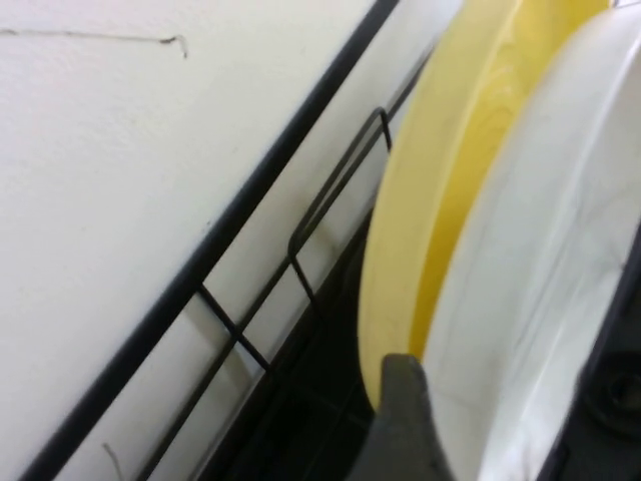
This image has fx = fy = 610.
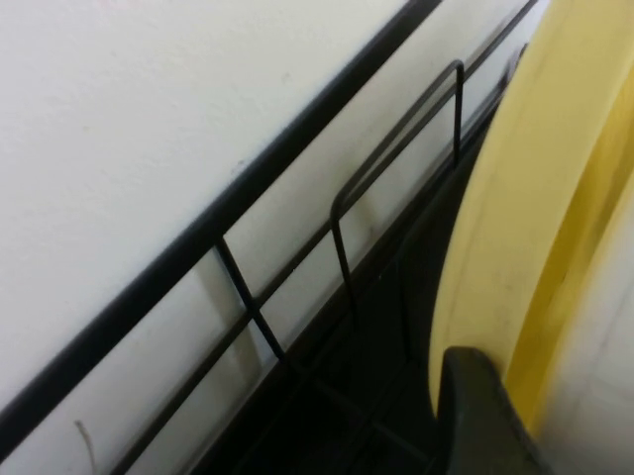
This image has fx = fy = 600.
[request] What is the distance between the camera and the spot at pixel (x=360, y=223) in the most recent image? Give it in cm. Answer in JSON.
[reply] {"answer_cm": 24.8}
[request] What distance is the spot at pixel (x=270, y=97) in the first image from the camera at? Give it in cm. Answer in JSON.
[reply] {"answer_cm": 22.1}
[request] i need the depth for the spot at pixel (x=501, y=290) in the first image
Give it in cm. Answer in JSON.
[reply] {"answer_cm": 12.6}
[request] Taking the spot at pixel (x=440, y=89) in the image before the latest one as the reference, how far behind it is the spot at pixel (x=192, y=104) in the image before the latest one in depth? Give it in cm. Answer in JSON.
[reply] {"answer_cm": 3.6}
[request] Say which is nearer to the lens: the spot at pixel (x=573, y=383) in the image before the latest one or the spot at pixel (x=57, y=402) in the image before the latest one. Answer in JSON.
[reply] {"answer": "spot at pixel (x=57, y=402) in the image before the latest one"}
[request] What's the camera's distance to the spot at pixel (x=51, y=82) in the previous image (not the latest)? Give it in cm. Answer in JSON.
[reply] {"answer_cm": 15.0}
